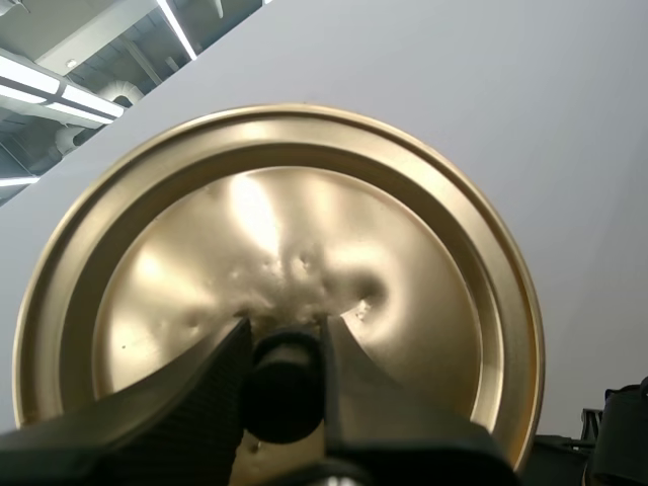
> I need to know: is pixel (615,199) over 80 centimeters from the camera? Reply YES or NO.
NO
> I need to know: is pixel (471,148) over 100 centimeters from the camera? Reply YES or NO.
NO
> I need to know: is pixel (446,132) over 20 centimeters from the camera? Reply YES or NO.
YES
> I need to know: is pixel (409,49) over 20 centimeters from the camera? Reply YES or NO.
YES
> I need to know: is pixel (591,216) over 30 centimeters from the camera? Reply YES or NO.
YES
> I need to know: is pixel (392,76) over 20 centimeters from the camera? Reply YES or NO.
YES
